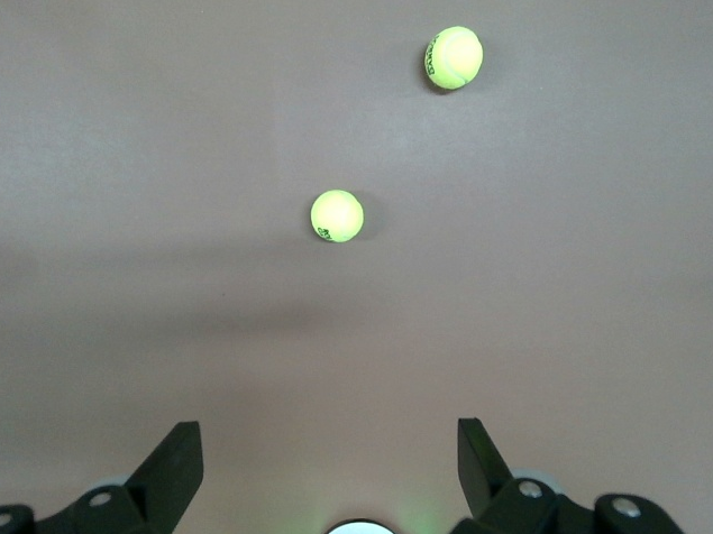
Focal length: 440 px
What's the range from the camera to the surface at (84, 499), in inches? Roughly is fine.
4 in or so.
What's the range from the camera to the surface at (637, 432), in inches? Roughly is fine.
26 in or so.
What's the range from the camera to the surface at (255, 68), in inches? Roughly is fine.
22 in or so.
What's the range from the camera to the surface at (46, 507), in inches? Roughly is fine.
28 in or so.
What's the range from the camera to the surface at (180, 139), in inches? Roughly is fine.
23 in or so.
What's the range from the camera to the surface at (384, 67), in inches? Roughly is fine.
22 in or so.
